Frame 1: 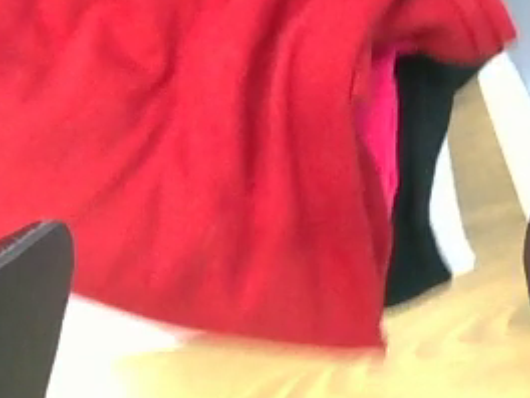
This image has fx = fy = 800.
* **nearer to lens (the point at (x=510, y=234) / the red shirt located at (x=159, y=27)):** The red shirt located at (x=159, y=27).
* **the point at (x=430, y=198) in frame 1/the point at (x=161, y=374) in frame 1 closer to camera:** The point at (x=430, y=198) in frame 1.
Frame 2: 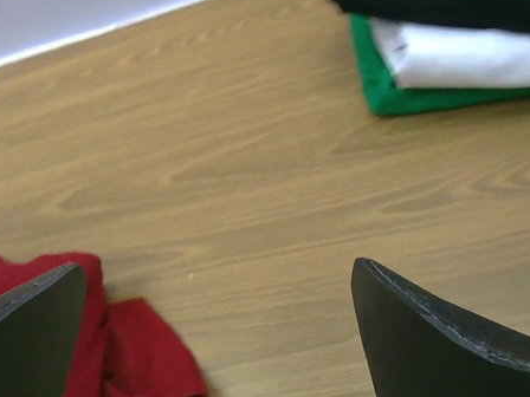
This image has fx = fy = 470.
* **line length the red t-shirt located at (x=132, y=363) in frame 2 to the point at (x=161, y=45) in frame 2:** 32.8 cm.
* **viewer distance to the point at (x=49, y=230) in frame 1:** 14.3 cm.
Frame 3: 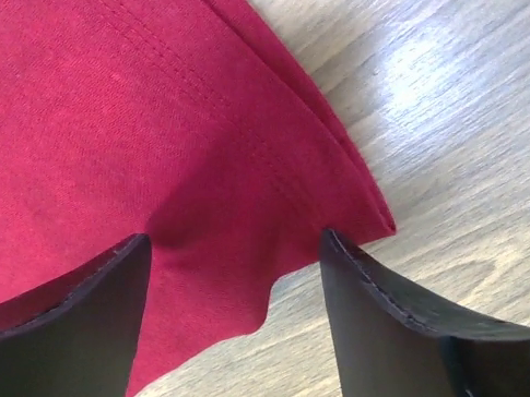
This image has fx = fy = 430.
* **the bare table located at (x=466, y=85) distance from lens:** 12.7 cm.
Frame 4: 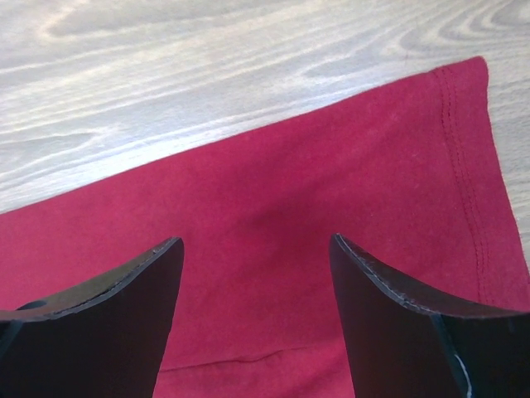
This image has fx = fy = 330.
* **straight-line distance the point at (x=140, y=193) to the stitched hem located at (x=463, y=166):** 19.9 cm.
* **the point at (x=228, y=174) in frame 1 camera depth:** 28.2 cm.
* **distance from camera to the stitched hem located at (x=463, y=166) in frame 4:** 18.8 cm.
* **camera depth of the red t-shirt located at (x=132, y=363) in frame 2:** 29.6 cm.
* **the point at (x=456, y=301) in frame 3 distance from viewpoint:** 16.0 cm.
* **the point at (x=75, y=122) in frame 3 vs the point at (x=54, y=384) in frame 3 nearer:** The point at (x=54, y=384) in frame 3.
